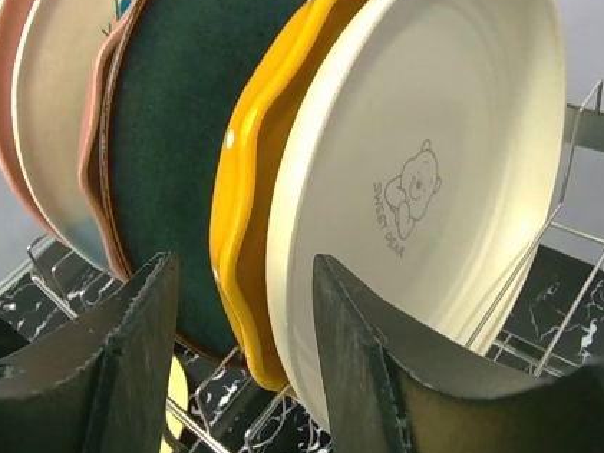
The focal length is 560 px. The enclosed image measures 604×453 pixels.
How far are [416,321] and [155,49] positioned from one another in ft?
0.463

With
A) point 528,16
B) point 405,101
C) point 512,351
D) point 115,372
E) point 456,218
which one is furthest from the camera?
point 512,351

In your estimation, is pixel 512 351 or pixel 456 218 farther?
pixel 512 351

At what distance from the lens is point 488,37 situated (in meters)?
0.238

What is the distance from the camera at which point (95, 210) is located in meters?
0.225

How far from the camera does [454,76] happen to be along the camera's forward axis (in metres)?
0.237

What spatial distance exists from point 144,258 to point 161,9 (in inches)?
3.59

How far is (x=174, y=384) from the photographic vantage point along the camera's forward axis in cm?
65.5

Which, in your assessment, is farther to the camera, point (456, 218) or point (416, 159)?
point (456, 218)

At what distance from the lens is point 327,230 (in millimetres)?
200

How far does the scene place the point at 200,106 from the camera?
210mm

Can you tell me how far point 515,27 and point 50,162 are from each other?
0.701 ft

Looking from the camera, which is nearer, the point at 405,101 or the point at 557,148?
the point at 405,101

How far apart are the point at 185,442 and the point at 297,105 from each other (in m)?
0.543

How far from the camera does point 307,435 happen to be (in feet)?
1.979

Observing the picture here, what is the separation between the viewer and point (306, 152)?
0.512 ft

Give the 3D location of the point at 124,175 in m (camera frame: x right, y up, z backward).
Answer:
(-0.063, 0.018, -0.195)

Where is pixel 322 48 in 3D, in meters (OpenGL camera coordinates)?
(0.006, 0.057, -0.178)

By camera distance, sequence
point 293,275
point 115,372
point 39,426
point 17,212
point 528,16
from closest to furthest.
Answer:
point 39,426 < point 115,372 < point 293,275 < point 528,16 < point 17,212

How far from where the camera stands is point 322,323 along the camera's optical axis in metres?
0.135

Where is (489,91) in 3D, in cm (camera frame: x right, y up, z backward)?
(8.5, 6.2, -25.9)

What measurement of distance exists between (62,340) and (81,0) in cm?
20.6

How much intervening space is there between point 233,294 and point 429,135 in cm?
11.0
